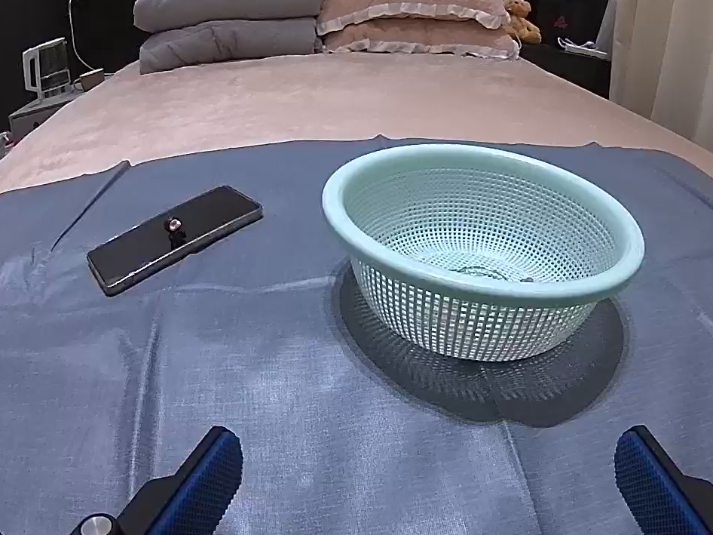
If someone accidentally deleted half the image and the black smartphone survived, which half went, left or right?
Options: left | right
right
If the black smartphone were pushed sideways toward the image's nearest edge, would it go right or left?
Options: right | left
left
